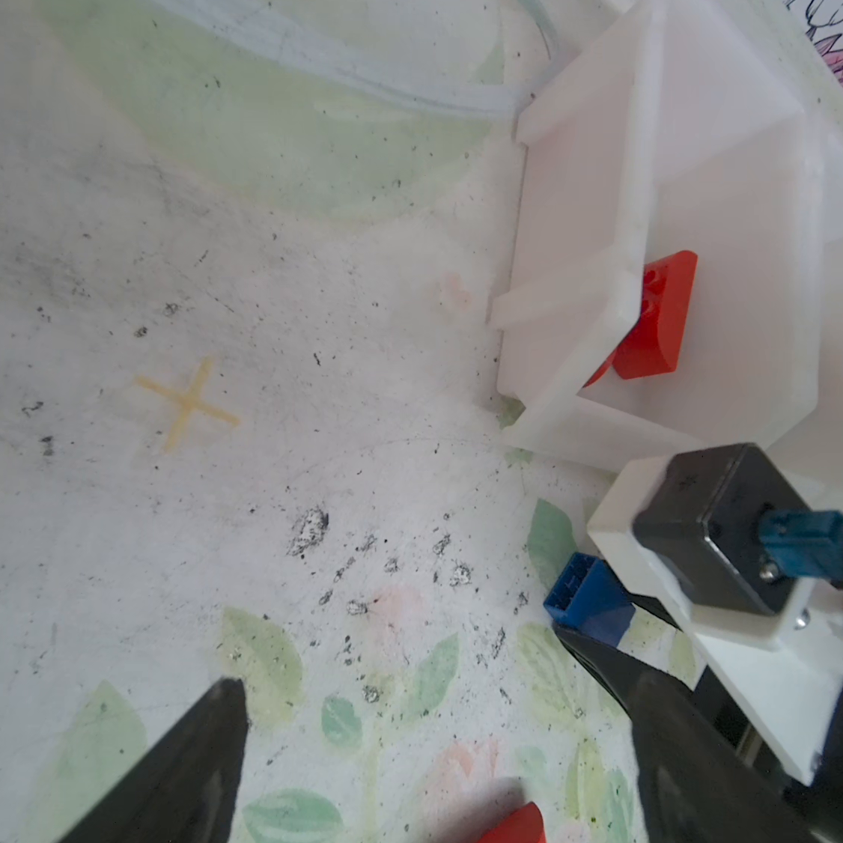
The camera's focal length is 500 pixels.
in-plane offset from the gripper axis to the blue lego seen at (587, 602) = Right by 0.066 metres and down by 0.084 metres.
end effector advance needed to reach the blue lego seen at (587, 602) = 0.110 metres.
